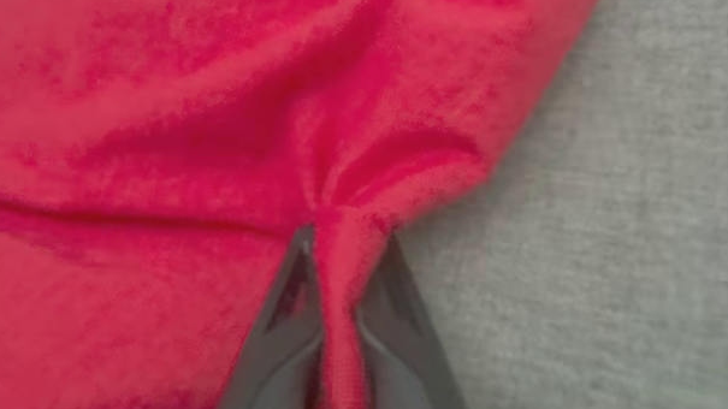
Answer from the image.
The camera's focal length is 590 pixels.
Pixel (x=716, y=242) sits 7.6 centimetres from the camera.
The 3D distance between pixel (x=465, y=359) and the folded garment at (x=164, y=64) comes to 7.6 centimetres.
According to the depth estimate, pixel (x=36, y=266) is 10.3 centimetres from the camera.
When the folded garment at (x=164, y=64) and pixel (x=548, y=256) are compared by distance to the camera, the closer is pixel (x=548, y=256).
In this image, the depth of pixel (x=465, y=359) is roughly 7.9 centimetres.
